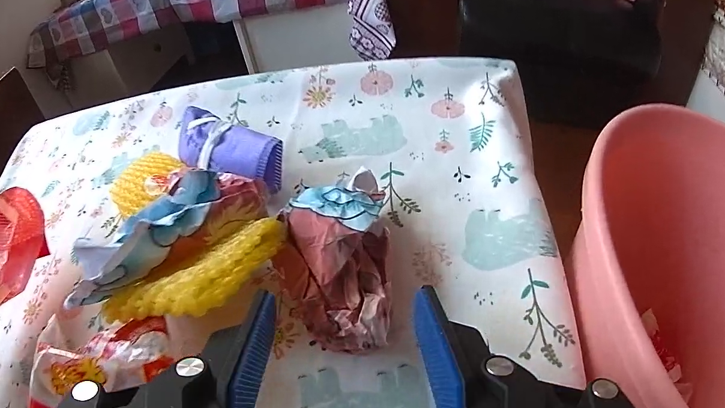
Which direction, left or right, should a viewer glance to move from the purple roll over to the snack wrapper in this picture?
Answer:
Left.
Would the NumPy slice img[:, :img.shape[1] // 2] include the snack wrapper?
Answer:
Yes.
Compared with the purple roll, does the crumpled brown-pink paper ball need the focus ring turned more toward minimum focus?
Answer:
Yes.
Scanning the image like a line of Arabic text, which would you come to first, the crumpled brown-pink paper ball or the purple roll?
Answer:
The crumpled brown-pink paper ball.
